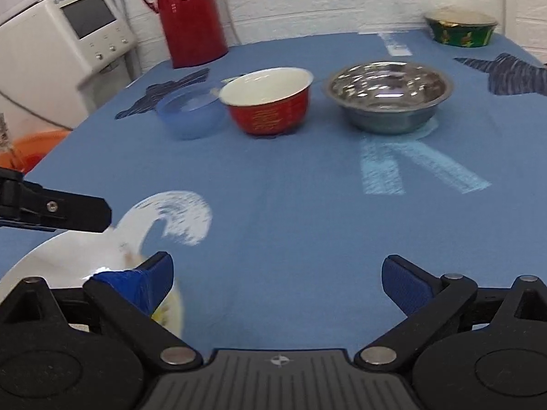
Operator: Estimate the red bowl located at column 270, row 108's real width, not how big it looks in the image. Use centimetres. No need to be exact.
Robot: 9 cm
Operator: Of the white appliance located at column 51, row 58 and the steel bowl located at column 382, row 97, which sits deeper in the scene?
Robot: the white appliance
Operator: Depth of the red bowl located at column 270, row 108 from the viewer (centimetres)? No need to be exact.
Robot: 35 cm
